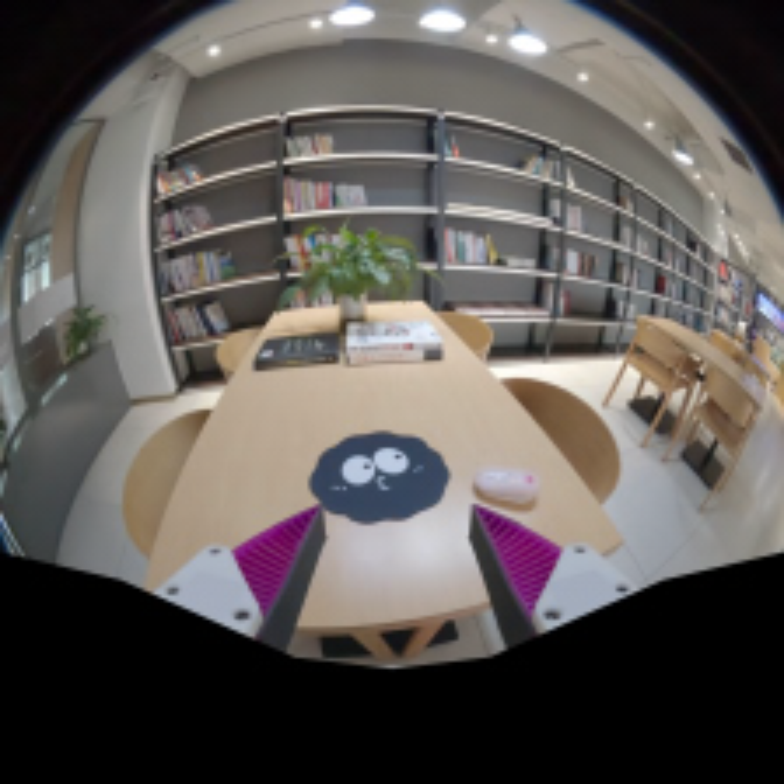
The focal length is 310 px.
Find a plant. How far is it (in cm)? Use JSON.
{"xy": [355, 260], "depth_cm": 90.2}
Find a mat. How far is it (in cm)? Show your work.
Pixel: (376, 477)
Edge pixels: (309, 486), (445, 469)
Apparent span = √((445 − 309)² + (486 − 469)²) = 137 px
Physical span ≈ 21.9 cm
Distance from the camera = focal length × physical span / apparent span = 310 × 21.9 / 137 = 49.6 cm
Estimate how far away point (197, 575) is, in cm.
7.4
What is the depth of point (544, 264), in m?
2.382
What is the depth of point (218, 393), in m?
2.244
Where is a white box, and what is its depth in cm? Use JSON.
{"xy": [393, 344], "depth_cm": 82.8}
